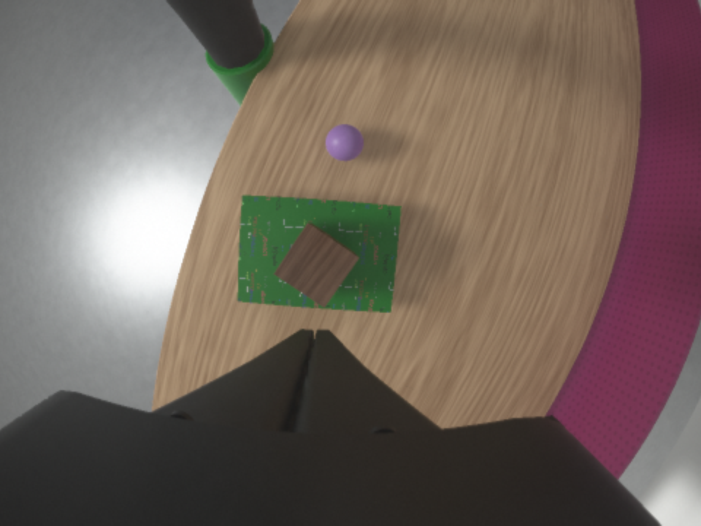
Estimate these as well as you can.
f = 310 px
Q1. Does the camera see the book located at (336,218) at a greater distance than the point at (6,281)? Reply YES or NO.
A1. NO

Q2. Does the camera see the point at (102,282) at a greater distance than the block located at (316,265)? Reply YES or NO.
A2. YES

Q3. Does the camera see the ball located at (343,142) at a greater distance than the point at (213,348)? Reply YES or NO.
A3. NO

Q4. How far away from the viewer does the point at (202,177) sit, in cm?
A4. The depth is 113.4 cm.

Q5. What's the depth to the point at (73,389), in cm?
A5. 120.9 cm.

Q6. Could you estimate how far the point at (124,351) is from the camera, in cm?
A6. 120.2 cm from the camera.

